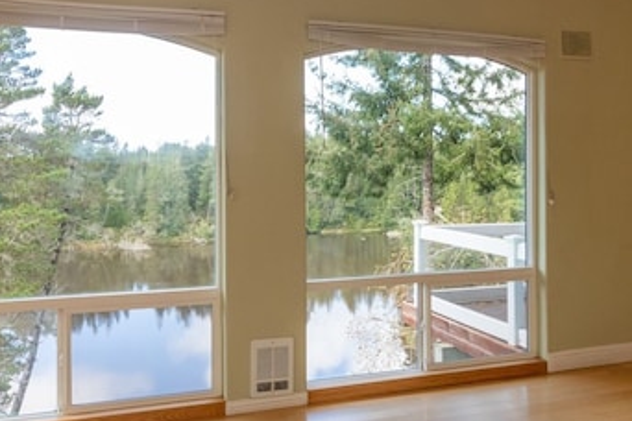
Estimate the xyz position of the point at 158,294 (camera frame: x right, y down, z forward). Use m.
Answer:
(-0.90, 0.47, 3.39)

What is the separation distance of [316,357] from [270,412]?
0.43 metres

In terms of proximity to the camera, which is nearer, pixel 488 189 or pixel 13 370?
pixel 13 370

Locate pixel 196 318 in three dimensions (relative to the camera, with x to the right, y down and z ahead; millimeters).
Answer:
(-693, 623, 3481)

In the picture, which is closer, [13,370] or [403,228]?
[13,370]

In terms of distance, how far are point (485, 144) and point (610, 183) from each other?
1.05 m

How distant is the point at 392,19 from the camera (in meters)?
3.66

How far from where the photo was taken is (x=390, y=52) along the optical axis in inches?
147

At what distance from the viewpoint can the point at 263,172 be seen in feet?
11.4

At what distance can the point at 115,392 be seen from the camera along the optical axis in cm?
336

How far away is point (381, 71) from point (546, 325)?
2.11 metres

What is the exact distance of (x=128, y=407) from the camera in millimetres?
3343

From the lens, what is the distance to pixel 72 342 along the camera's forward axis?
10.8ft

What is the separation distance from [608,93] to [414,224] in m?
1.78

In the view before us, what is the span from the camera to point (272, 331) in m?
3.53

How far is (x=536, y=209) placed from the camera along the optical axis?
4.12m

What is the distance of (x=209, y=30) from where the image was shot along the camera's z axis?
330 centimetres

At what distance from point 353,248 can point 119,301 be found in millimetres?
1436

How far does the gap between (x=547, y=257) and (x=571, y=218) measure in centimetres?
34

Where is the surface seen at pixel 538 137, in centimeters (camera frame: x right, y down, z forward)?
(157, -52, 408)
